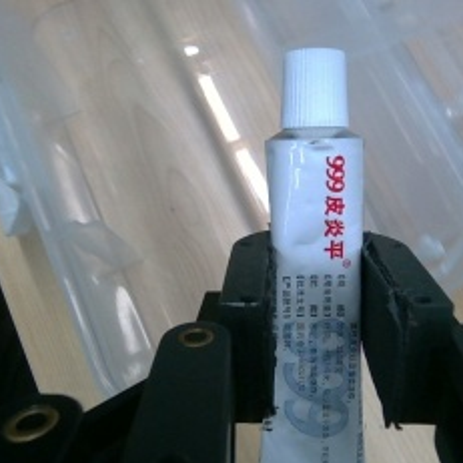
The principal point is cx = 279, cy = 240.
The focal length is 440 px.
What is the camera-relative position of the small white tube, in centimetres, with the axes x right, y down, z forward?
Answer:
(0.7, -1.8, 9.2)
